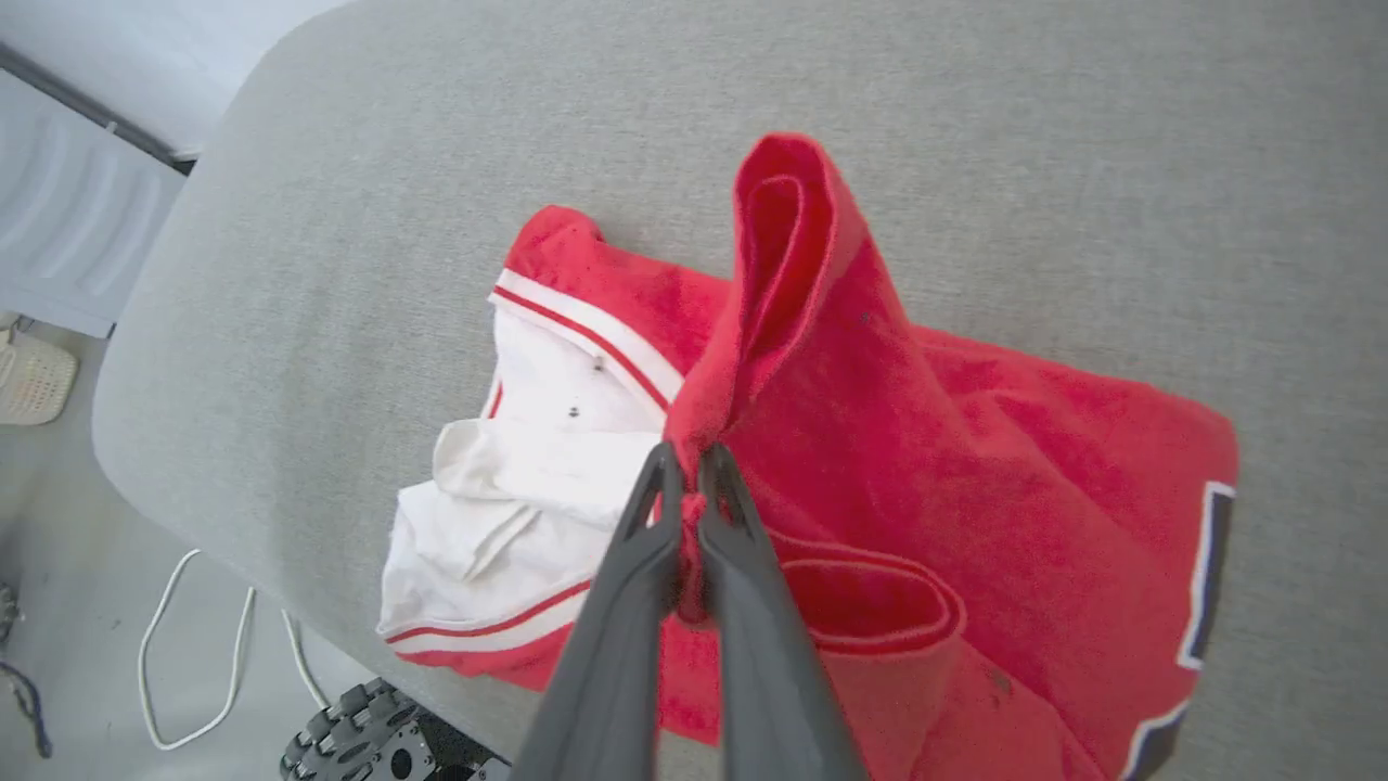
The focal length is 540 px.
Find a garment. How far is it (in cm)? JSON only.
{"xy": [975, 434], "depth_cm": 14.6}
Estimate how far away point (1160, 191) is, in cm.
16.8
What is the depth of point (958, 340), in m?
0.174
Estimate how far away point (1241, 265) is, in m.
0.154
